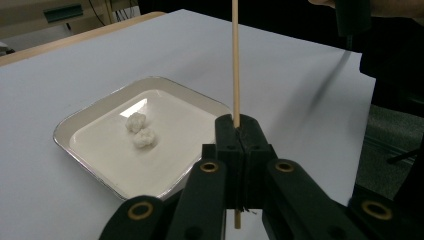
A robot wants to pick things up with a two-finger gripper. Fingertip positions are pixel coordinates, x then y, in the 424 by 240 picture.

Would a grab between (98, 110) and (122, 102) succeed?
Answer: No

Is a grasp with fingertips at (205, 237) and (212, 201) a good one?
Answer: No

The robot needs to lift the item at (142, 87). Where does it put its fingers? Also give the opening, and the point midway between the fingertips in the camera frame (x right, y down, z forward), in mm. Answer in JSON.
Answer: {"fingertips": [[160, 103], [196, 87]], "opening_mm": 60, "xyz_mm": [-44, -35, 296]}

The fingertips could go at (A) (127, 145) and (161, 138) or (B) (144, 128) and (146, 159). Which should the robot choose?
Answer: A

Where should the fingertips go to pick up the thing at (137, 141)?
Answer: [[123, 148], [166, 137]]

